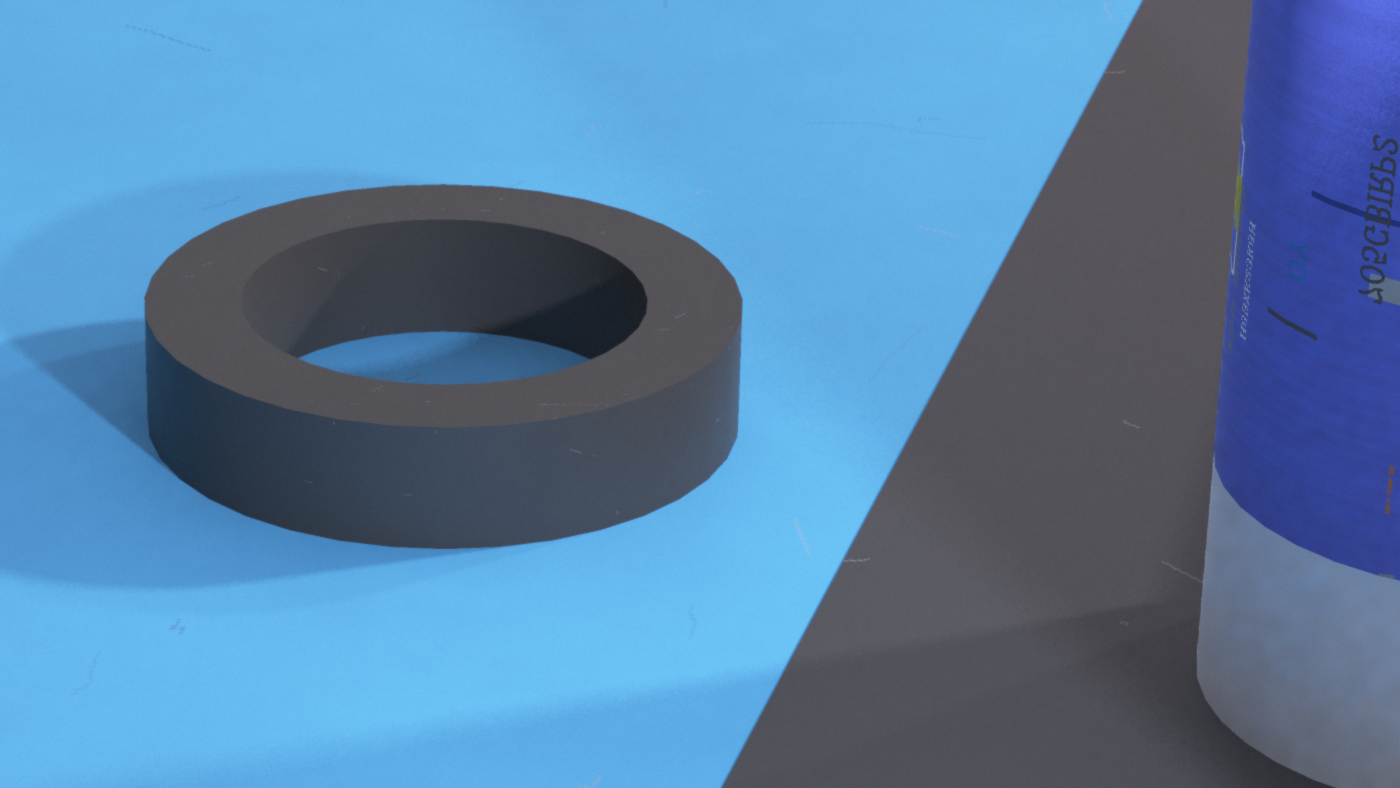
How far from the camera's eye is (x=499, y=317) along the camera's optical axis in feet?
2.875

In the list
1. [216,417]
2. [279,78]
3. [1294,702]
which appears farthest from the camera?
[279,78]

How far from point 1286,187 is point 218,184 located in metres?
0.313

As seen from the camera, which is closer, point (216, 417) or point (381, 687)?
point (381, 687)

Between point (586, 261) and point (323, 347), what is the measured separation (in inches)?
2.16

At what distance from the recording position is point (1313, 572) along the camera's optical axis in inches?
28.14

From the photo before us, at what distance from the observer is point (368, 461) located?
2.586 feet

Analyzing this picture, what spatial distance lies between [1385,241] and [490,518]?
0.184 metres

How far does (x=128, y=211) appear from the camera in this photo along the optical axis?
92.9cm

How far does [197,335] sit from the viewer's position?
2.678 ft

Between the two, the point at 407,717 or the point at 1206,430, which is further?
the point at 1206,430

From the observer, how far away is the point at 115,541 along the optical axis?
793 millimetres

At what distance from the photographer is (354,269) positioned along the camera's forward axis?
868mm

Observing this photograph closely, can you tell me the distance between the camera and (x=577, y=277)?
34.03 inches

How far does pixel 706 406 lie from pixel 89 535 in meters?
0.114

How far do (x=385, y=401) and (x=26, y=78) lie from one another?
0.236m

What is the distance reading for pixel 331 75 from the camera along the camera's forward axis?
1.004m

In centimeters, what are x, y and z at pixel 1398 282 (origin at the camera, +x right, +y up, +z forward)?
(10.7, 1.7, 68.6)

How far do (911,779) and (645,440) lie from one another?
4.11 inches

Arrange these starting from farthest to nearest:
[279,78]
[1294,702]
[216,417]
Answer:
[279,78]
[216,417]
[1294,702]

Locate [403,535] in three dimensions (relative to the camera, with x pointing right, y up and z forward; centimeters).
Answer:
(-5.3, -2.5, 79.3)

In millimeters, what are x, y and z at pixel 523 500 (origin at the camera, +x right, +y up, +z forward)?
(-31, -19, 793)

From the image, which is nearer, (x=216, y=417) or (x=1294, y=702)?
(x=1294, y=702)
